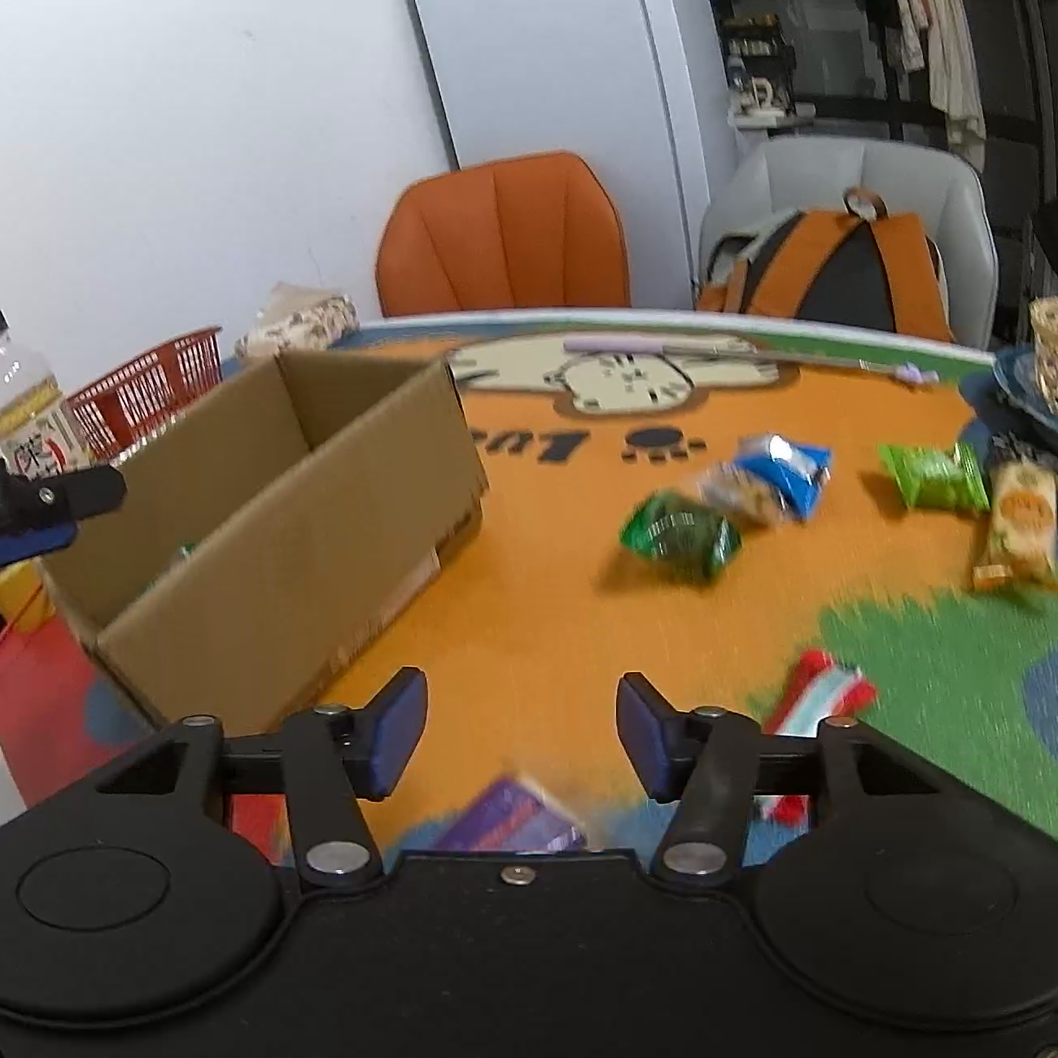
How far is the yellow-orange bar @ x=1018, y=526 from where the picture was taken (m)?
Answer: ~0.22 m
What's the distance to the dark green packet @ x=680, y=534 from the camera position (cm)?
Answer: ~26 cm
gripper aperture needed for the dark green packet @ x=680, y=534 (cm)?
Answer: ~3 cm
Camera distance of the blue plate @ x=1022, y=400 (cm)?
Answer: ~28 cm
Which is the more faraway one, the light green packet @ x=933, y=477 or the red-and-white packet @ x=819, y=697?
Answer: The light green packet
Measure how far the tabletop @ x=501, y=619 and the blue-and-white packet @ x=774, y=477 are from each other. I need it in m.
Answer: ~0.16 m
